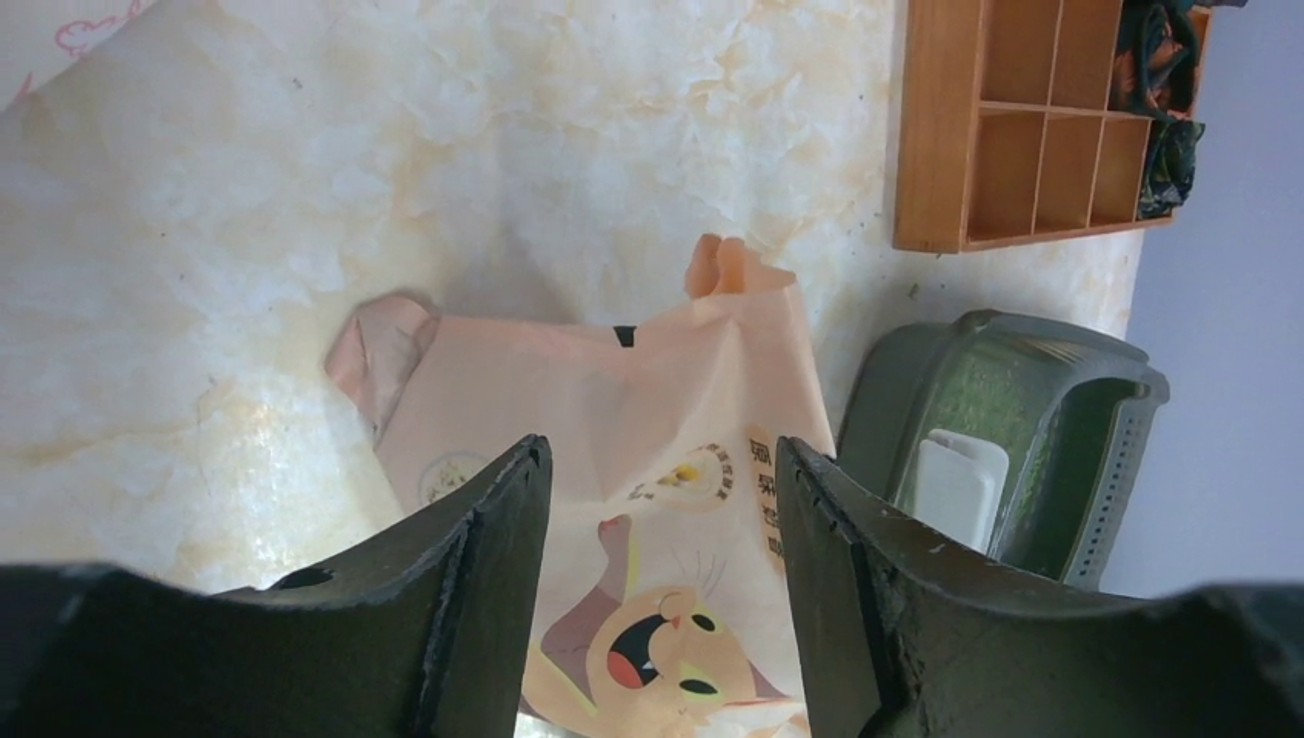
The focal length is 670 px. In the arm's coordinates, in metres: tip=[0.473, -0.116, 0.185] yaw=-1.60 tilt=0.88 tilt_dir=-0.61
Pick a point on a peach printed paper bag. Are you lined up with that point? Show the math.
Peach printed paper bag: pixel (663, 403)
Where the gripper would land if lowered straight down: (502, 382)
Offset right in the image: about 0.029 m
Offset up in the image: about 0.001 m
Image right, in the arm's axes = (cos(yaw), sin(yaw)) = (cos(-1.60), sin(-1.60)) = (-0.029, -1.000)
Image up, in the arm's axes = (-sin(yaw), cos(yaw)) = (1.000, -0.029)
Move = offset right * image right + offset up * image up = 0.029 * (-0.029, -1.000) + 0.001 * (1.000, -0.029) = (0.000, -0.029) m
Target = tip + move = (0.473, -0.116) + (0.000, -0.029) = (0.473, -0.145) m
Length of the move = sqrt(0.000^2 + (-0.029)^2) = 0.029 m
Lined up (within 0.02 m)? 0.029 >= 0.02, so no
